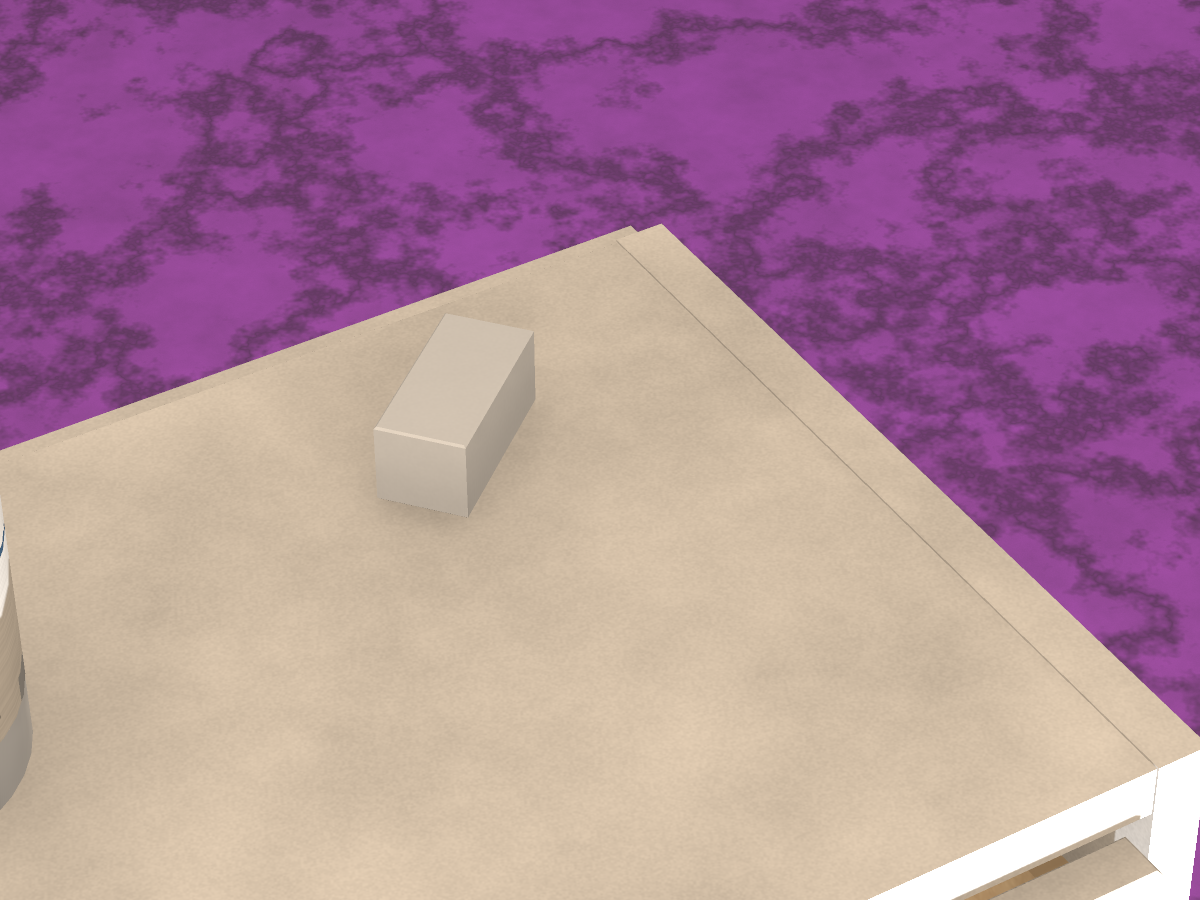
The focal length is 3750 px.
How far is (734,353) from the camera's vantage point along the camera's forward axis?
0.804m

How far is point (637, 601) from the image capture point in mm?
743

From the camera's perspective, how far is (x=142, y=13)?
3.182 metres

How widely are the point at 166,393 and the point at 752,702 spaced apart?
0.155 m

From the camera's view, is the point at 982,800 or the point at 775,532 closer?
the point at 982,800

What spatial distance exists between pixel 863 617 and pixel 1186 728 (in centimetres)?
6.8

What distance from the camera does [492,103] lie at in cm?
307.3

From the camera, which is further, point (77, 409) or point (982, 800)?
point (77, 409)

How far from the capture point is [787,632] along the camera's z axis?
736 mm

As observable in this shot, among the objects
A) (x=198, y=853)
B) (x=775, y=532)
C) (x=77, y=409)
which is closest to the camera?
(x=198, y=853)

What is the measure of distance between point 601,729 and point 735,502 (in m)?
0.072

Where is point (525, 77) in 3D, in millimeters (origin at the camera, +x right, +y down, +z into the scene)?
(-62, -308, 3102)

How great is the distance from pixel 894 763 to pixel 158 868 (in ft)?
0.456

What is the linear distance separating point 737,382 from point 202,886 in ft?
0.588

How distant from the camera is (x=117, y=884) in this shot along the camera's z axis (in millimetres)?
684

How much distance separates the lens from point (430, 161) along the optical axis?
118.47 inches

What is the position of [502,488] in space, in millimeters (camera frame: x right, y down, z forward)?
(-20, 8, 770)

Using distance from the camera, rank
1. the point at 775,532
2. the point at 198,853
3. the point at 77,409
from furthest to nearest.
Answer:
the point at 77,409 → the point at 775,532 → the point at 198,853

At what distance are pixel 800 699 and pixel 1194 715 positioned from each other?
182.2 centimetres

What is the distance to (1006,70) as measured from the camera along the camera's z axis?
10.188 ft

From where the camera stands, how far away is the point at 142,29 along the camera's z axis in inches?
124.52

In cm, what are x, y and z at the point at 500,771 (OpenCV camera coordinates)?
(-1.9, 6.0, 70.6)
